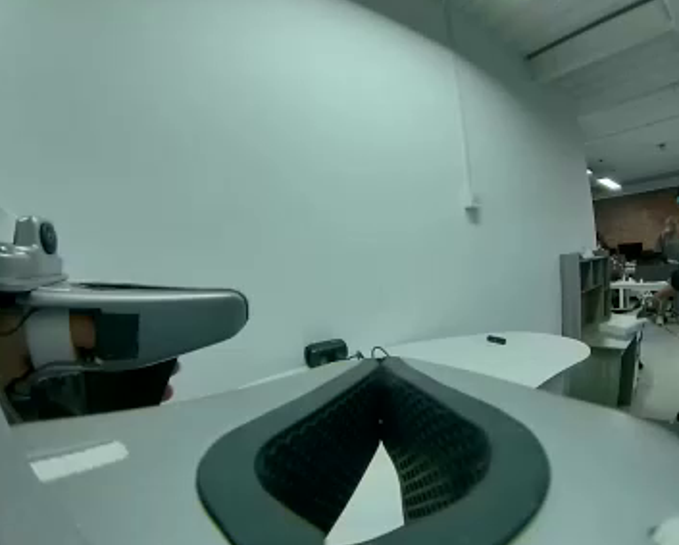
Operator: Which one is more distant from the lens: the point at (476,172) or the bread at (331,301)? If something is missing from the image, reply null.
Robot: null
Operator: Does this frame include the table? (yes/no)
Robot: yes
